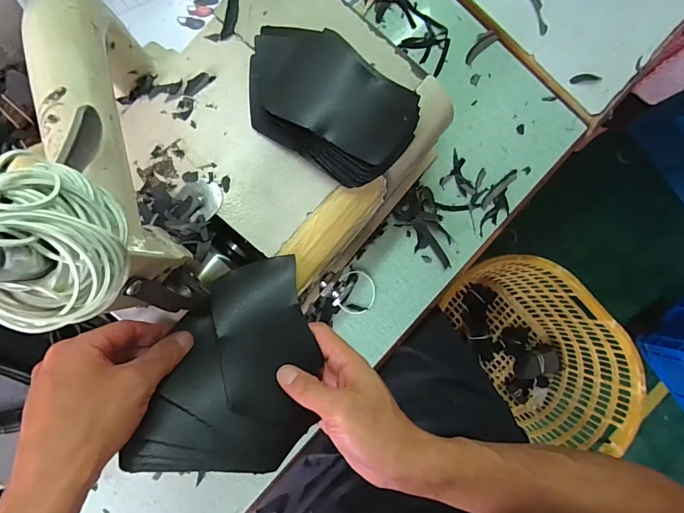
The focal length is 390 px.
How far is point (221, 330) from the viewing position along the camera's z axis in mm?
308

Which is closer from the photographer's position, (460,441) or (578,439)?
(460,441)

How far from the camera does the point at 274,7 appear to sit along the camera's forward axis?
0.344 m

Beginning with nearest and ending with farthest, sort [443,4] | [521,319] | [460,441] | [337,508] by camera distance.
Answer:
[460,441], [337,508], [443,4], [521,319]

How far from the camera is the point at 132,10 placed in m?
0.439

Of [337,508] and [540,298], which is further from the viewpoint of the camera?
[540,298]

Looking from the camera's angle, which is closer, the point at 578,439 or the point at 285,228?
the point at 285,228

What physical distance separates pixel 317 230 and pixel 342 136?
8.1cm

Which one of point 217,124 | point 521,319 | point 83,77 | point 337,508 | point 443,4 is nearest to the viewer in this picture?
point 83,77

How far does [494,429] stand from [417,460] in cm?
27.0

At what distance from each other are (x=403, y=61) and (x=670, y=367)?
133.1 cm

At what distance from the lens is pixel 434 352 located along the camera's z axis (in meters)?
0.538

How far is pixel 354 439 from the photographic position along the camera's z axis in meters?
0.271

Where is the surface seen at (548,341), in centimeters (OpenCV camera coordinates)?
(64.6, 26.5, 121.2)

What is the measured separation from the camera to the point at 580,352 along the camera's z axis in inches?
44.42

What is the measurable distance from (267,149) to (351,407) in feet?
0.728

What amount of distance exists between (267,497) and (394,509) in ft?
0.571

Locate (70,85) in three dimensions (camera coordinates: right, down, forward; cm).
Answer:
(-15.2, -9.6, 21.6)

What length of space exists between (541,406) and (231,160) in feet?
4.065

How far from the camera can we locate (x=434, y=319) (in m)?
0.569

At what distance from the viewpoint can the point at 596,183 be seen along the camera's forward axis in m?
1.435

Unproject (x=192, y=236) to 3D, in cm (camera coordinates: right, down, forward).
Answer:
(-12.7, -1.7, 32.8)

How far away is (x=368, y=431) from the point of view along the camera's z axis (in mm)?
271
